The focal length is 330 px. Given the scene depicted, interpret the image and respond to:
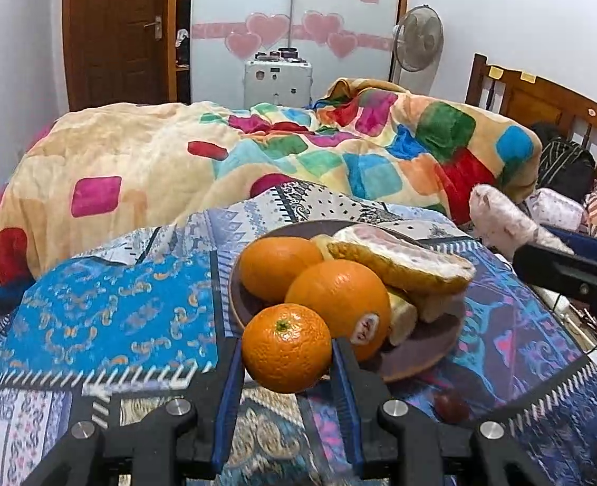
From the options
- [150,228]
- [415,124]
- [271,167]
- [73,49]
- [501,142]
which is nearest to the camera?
[150,228]

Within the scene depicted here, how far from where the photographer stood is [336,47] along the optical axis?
6.107ft

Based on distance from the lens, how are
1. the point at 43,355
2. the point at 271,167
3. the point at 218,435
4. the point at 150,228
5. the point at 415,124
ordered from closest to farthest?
the point at 218,435, the point at 43,355, the point at 150,228, the point at 271,167, the point at 415,124

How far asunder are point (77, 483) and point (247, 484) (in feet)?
0.425

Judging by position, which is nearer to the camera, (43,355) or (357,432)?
(357,432)

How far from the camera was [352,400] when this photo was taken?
0.081m

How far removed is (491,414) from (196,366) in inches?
8.37

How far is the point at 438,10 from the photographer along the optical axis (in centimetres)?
150.7

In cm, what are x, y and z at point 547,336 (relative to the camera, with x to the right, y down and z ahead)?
(24.1, 8.5, 23.4)

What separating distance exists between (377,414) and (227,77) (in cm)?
208.7

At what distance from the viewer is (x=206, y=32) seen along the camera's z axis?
63.41 inches

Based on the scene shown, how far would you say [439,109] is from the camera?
706mm

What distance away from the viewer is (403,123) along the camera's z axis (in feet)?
2.579

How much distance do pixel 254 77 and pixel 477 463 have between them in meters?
1.781

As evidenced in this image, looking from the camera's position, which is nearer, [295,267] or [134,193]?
[295,267]

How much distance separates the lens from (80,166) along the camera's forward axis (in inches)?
19.49

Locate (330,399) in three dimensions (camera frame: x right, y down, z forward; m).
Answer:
(0.021, 0.099, 0.191)

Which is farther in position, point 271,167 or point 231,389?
point 271,167

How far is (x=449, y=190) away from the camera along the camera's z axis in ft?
2.013

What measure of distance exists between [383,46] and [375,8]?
0.961 feet

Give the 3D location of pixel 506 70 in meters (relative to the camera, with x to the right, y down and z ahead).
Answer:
(1.016, -0.859, 1.178)

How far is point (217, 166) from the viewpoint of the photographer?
22.06 inches

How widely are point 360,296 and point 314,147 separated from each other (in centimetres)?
55.1
